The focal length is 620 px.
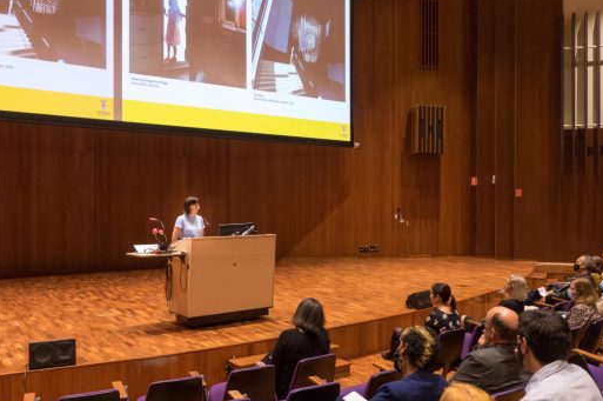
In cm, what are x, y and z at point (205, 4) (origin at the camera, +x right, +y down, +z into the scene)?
(-117, -239, 768)

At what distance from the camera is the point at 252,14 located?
8128 millimetres

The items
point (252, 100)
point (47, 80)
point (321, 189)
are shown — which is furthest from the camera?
point (321, 189)

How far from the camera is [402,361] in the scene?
243 centimetres

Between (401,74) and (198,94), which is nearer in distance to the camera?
(198,94)

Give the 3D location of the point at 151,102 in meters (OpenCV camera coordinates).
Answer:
(-1.67, -1.08, 7.01)

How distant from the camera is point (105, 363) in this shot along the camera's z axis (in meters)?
4.10

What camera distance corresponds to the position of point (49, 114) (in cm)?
633

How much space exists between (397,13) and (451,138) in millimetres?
2523

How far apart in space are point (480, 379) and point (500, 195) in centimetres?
903

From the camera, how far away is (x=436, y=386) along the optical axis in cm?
235

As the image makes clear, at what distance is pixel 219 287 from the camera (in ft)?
16.8

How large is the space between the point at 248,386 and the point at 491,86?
948 centimetres

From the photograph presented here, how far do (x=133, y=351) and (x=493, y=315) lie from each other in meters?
2.72

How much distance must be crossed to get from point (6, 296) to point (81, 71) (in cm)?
252

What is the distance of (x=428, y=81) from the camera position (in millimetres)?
11594

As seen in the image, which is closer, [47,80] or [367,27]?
[47,80]

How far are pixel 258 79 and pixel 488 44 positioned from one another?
17.7 ft

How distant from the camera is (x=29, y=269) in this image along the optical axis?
27.2ft

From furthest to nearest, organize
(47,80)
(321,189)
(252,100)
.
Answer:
(321,189) > (252,100) > (47,80)

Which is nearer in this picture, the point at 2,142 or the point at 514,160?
the point at 2,142

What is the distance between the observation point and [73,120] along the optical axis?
21.2ft

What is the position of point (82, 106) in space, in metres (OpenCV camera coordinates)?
(-2.25, -0.97, 6.55)
